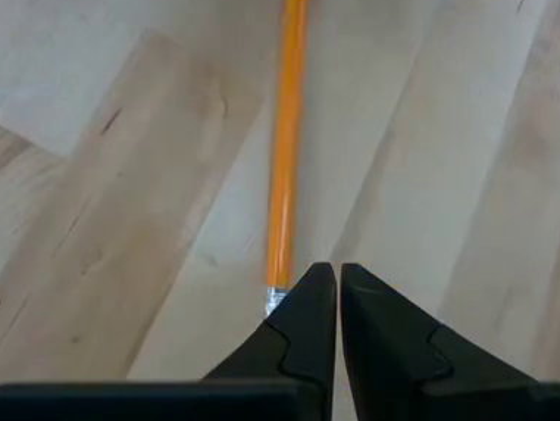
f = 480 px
range to the spot at pixel (110, 233) - 0.141 m
distance between the spot at pixel (110, 233) and the spot at pixel (362, 156) - 0.087 m
distant one of the spot at pixel (481, 250), the spot at pixel (225, 159) - The spot at pixel (481, 250)
camera-to-spot at pixel (362, 156) distance - 0.167 m
camera-to-spot at pixel (529, 155) distance - 0.190 m
distance from the spot at pixel (134, 186) to the spot at pixel (225, 159) - 0.029 m
